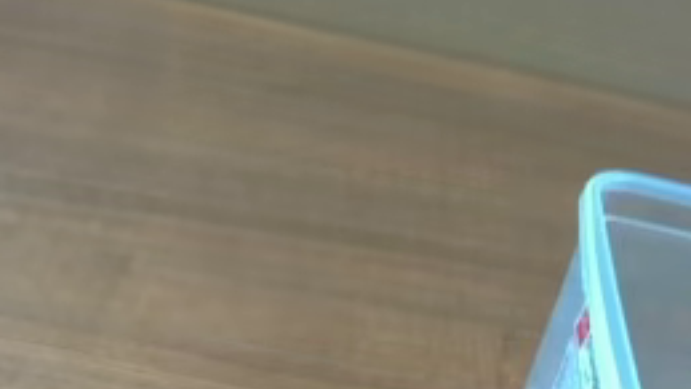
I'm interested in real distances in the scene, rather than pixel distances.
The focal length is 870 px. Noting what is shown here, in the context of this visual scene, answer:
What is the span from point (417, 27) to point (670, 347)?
1.124 feet

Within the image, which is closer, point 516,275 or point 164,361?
point 164,361

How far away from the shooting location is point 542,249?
440 millimetres

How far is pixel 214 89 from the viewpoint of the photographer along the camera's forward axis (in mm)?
512

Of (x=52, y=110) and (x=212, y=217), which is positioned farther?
(x=52, y=110)

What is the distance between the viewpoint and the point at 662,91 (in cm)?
62.6

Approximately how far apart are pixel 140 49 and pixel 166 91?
2.09 inches

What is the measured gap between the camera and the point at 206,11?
59.8cm

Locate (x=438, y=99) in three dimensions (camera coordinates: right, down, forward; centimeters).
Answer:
(5.8, -5.8, 55.6)

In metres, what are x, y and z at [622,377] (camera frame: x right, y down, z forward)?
(0.069, 0.045, 0.210)

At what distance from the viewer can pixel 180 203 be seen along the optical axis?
16.12 inches

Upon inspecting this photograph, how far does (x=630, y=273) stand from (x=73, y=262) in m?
0.222

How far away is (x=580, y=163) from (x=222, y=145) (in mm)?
213

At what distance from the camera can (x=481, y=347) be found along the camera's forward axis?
0.366 metres

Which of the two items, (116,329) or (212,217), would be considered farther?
(212,217)

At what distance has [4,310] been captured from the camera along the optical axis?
32.8 centimetres

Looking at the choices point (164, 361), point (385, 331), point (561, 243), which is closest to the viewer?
point (164, 361)

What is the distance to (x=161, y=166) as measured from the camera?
1.425 ft

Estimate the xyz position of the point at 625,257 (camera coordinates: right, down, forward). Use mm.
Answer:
(98, 22, 304)

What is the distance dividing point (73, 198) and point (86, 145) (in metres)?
0.048

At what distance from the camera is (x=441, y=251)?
42.0cm

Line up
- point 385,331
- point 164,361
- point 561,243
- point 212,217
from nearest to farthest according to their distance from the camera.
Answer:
1. point 164,361
2. point 385,331
3. point 212,217
4. point 561,243

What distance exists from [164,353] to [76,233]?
8.2cm
